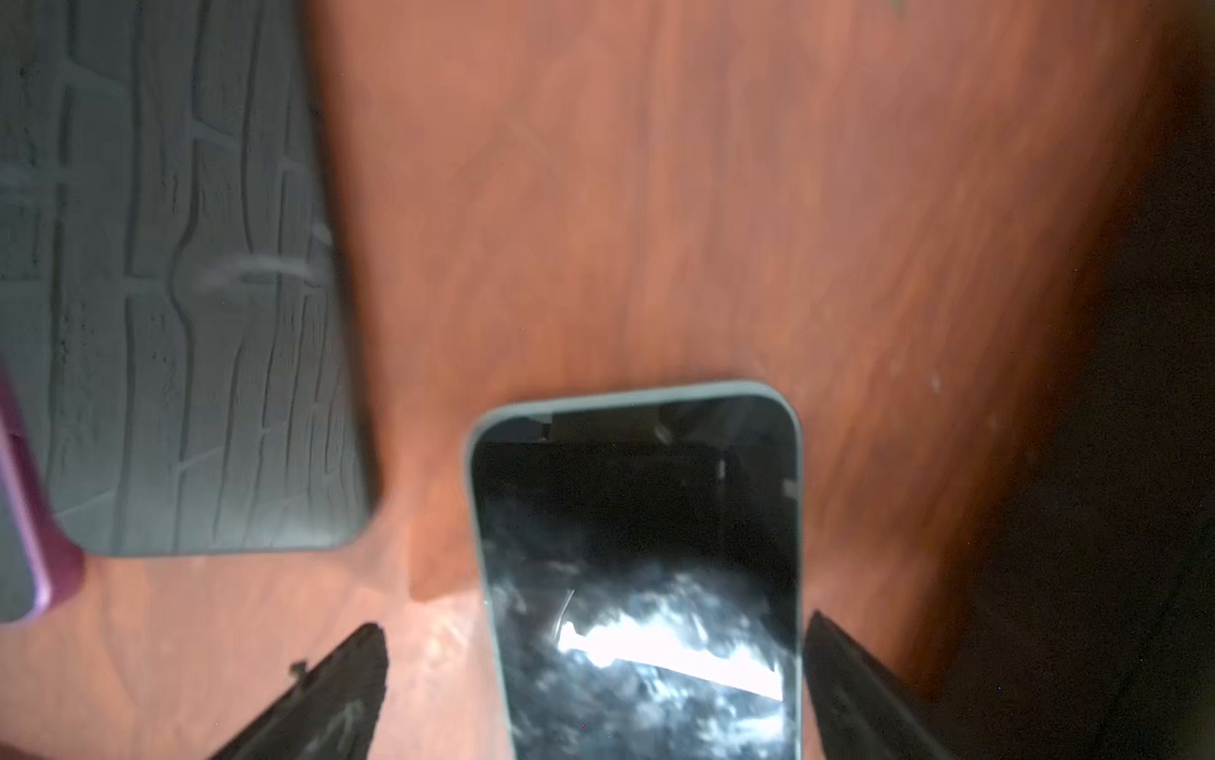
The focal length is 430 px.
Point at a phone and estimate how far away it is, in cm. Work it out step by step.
Pixel: (635, 500)
Edges: (481, 570), (800, 570)
Apparent size = 800 - 481 = 319 px
Actual size ≈ 7.6 cm
Distance from the camera = focal length · actual size / apparent size = 430 · 7.6 / 319 = 10.2 cm
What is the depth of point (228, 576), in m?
0.112
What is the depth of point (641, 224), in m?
0.096
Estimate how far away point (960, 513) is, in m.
0.107
